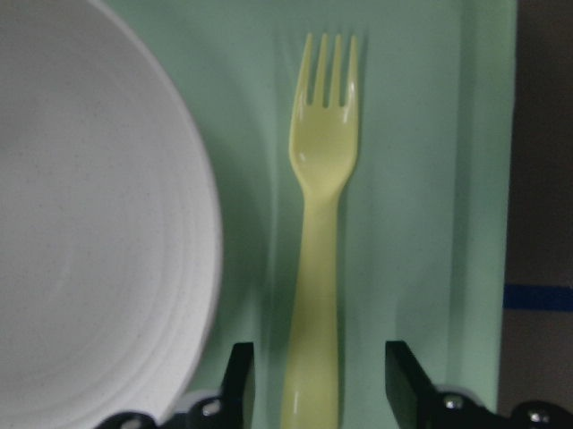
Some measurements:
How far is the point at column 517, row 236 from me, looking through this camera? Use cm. 16.1 cm.
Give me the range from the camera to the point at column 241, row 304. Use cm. 16.4 cm.
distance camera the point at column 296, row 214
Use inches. 6.4 in.
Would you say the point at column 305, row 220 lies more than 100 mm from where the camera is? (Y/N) Y.
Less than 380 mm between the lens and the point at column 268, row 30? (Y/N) Y.
